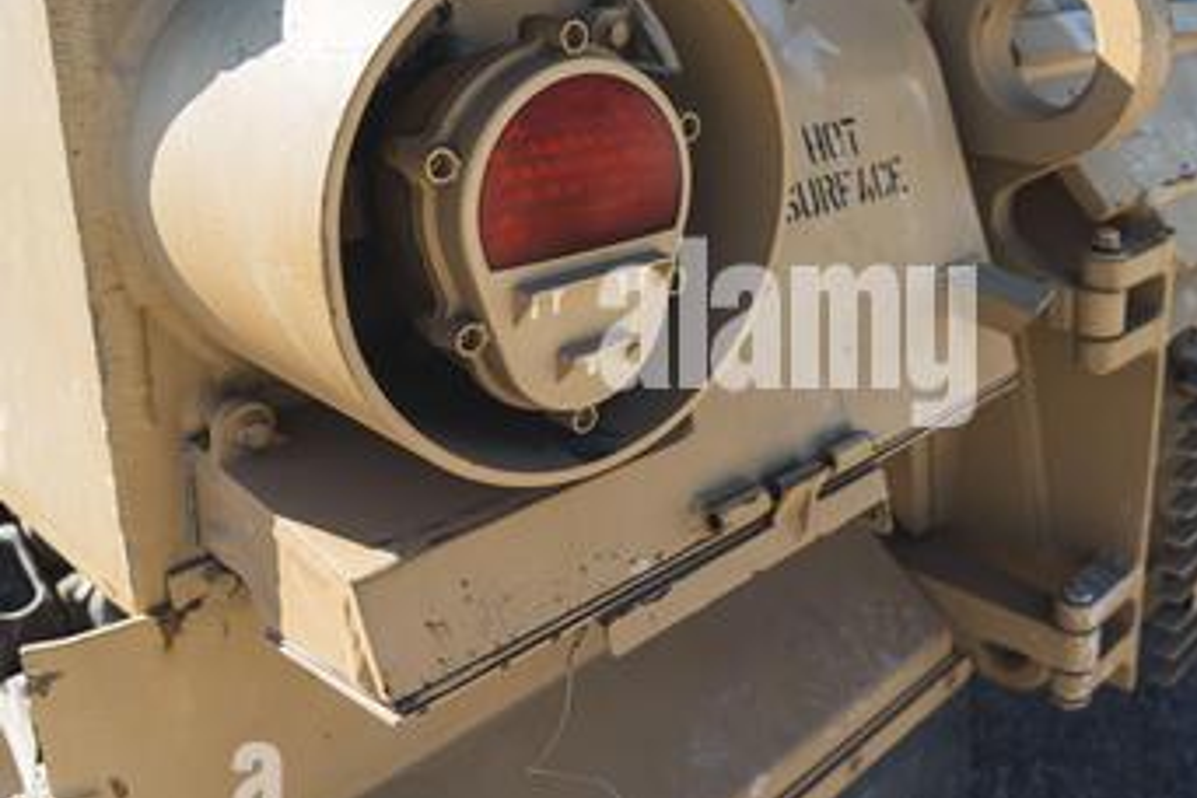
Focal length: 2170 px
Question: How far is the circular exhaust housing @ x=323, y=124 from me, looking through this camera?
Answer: 95.1 cm

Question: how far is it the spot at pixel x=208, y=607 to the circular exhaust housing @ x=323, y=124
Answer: 30.7 cm

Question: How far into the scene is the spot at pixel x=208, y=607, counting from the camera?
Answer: 112.8 cm

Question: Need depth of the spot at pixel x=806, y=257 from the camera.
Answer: 125.2 cm

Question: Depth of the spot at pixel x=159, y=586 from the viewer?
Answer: 110.1 cm

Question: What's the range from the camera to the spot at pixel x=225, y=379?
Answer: 108.4 cm

